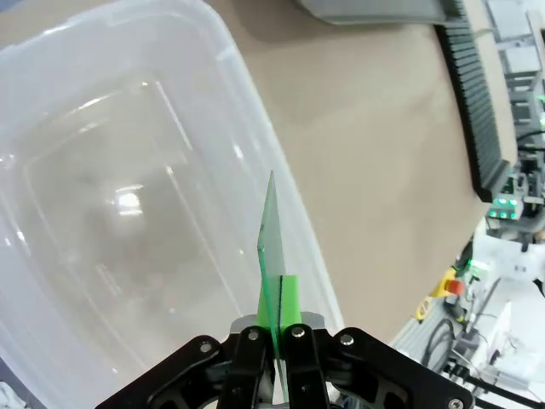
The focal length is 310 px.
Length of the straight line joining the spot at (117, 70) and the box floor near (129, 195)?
10.8 centimetres
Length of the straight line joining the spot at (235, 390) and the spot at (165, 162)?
21.1 centimetres
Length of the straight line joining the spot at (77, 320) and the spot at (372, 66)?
45.1 centimetres
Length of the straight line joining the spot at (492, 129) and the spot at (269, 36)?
59.4 centimetres
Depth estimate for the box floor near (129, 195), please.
23.9 centimetres
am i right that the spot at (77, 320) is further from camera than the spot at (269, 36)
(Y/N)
N
